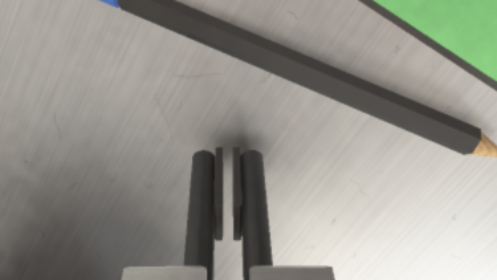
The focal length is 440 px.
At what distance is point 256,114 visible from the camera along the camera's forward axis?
12.2cm

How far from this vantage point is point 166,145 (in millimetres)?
130

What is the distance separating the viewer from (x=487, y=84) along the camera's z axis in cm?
11.0

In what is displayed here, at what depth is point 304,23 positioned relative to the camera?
112 mm

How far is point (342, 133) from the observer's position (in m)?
0.120

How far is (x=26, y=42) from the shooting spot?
0.126 m

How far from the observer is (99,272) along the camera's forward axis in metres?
0.150

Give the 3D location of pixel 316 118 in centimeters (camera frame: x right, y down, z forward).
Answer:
(1.8, -0.6, 12.0)

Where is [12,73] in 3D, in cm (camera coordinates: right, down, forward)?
(-7.2, -2.0, 13.0)

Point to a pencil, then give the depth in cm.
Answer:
(288, 64), 10.9 cm

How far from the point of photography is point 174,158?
131mm
